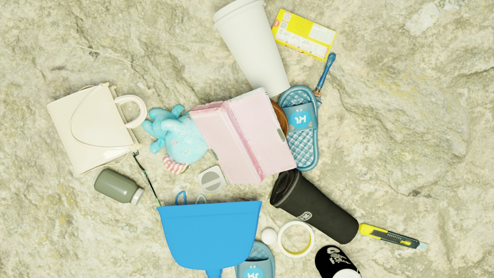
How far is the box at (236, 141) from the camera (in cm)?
78.9
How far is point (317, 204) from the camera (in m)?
0.806
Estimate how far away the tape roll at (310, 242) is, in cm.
89.8
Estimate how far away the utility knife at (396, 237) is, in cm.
90.7
